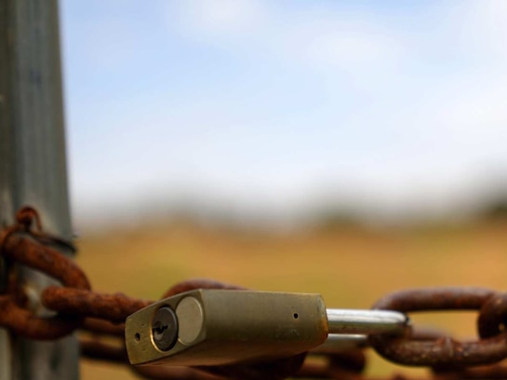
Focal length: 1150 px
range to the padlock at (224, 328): 27.0 cm
